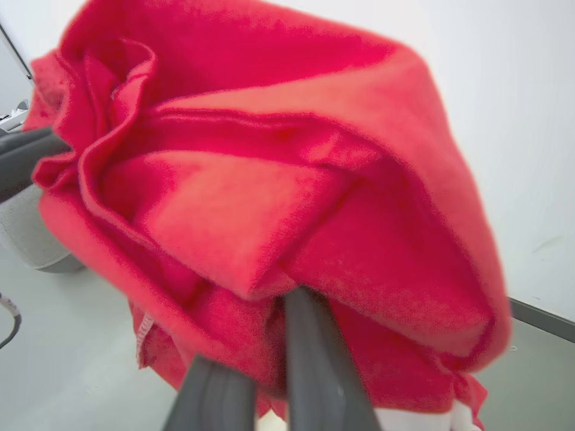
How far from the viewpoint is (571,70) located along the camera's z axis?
1.043ft

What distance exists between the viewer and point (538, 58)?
1.090 ft

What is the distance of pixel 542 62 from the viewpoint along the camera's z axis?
0.33 m

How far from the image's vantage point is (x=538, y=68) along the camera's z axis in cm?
33.8

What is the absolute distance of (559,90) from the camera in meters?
0.34

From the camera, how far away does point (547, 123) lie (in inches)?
14.14

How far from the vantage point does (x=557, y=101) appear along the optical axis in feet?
1.12

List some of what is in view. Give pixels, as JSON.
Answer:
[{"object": "red fabric", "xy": [293, 180]}]
